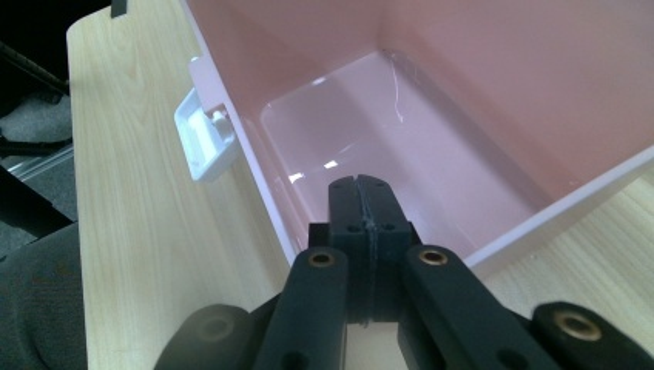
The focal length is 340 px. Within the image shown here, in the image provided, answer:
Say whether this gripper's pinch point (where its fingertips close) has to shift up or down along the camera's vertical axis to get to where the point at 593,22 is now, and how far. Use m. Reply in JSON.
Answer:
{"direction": "up", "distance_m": 0.084}

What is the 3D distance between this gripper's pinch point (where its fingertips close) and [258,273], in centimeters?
13.6

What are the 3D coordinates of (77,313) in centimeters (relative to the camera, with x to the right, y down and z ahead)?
(-23.5, 12.2, 31.4)

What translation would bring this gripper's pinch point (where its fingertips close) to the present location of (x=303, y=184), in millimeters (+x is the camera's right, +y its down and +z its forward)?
(-26, -7, 136)

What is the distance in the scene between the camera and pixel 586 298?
0.611 feet

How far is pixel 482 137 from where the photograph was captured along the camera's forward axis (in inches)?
9.46

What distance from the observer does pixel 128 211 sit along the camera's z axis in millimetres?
267

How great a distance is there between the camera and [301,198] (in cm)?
24.4

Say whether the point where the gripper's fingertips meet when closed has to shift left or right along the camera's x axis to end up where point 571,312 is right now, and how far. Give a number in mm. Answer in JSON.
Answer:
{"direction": "right", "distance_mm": 32}

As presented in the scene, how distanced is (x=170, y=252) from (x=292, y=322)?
0.720 feet

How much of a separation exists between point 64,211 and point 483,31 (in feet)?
4.211

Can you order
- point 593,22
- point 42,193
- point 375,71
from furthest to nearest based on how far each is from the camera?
point 42,193 > point 375,71 > point 593,22

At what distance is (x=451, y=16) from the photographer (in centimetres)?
23.5

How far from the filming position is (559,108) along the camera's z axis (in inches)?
7.66

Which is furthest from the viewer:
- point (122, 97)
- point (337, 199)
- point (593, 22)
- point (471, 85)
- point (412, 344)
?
point (122, 97)

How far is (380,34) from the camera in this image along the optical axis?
0.287m

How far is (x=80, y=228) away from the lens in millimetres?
266

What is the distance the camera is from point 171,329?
0.216 m

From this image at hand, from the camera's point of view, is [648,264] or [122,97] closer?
[648,264]

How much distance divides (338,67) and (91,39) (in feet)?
1.036

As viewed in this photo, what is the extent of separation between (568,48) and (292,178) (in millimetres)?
184

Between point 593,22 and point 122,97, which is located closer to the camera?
point 593,22

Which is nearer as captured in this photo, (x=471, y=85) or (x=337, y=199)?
(x=337, y=199)

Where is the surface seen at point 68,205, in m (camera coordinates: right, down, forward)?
(-0.834, 0.069, 1.075)

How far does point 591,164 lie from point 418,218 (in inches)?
4.00

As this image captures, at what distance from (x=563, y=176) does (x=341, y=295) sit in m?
0.208

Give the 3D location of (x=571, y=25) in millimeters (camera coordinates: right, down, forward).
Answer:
(124, -81, 168)
